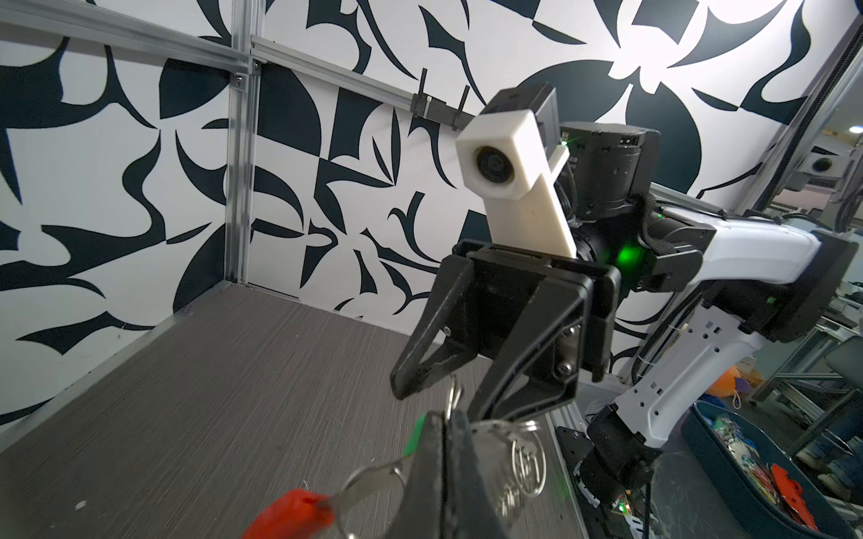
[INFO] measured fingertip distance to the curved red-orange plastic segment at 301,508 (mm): 50
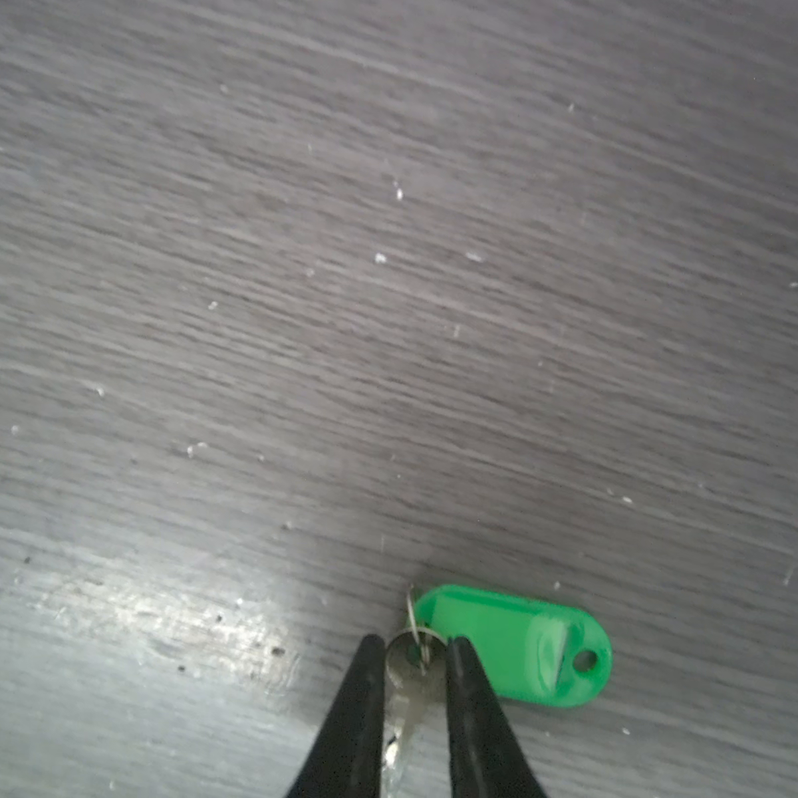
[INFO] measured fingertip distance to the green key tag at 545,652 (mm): 30
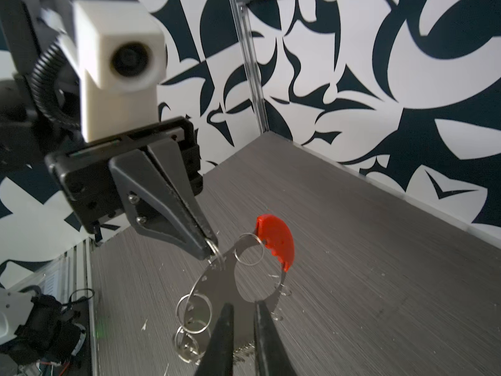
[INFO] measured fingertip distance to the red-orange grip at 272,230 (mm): 84
